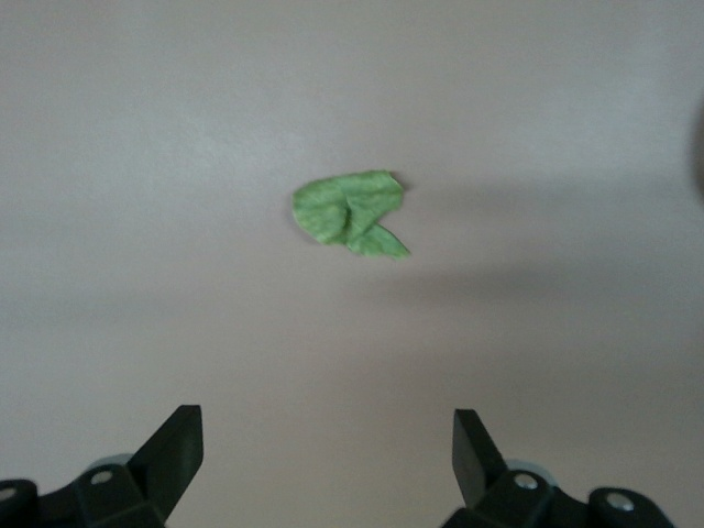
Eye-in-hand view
**The surface at (388,188) and the surface at (570,396): distance in centimeters?**
32.8 cm

**what is distance of the surface at (213,62) to the camera
(in centimeters)**
43.3 cm

**From this vantage point, how far off is the surface at (388,188) in centimeters?**
43.7 cm

